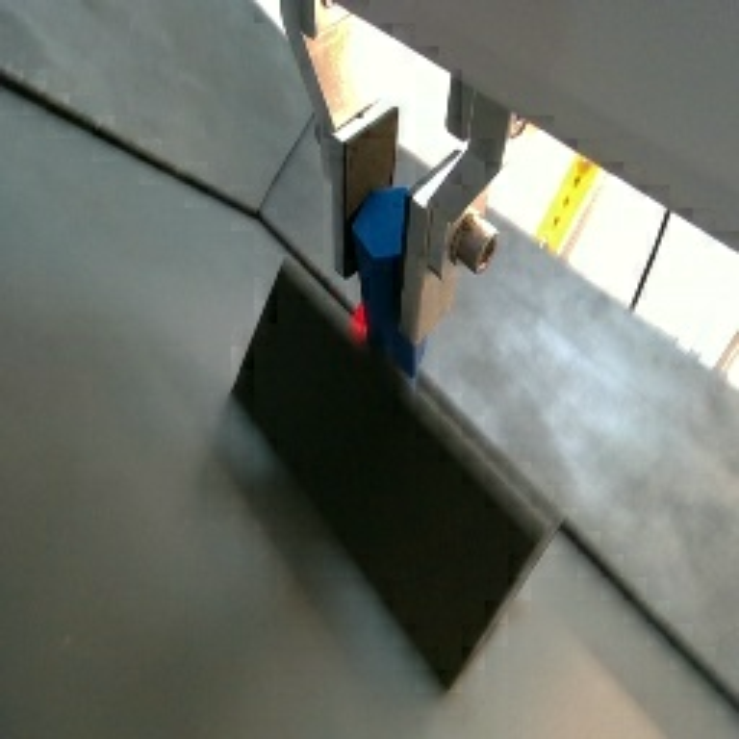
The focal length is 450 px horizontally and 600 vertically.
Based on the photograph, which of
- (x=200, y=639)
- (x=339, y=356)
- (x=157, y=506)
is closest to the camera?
(x=200, y=639)

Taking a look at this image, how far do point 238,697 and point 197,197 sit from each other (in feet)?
1.297

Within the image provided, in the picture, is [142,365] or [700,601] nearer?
[142,365]

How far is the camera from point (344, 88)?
0.121 m

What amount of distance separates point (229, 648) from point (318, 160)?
52.0 centimetres

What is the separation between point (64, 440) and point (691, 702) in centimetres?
31.1

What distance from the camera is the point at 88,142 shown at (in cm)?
34.1

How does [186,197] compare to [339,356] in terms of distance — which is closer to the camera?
[339,356]

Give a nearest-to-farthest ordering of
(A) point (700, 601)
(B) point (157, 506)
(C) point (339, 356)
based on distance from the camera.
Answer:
(B) point (157, 506) → (C) point (339, 356) → (A) point (700, 601)

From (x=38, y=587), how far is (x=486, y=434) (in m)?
0.326

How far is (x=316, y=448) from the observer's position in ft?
0.547

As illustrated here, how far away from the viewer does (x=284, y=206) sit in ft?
1.713

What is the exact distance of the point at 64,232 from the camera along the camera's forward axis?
208 mm

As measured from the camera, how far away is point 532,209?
559 millimetres

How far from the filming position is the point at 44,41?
0.329m

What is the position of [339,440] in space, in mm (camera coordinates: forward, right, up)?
(161, -8, -18)

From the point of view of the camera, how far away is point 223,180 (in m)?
0.470

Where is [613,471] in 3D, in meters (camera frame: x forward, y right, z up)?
(0.348, 0.196, -0.058)

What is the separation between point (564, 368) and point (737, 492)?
139 mm

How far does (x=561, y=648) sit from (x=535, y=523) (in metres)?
0.105

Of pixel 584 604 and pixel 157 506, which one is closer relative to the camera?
pixel 157 506

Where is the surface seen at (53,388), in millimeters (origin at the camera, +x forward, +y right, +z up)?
(130, -89, -3)

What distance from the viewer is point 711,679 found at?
11.18 inches
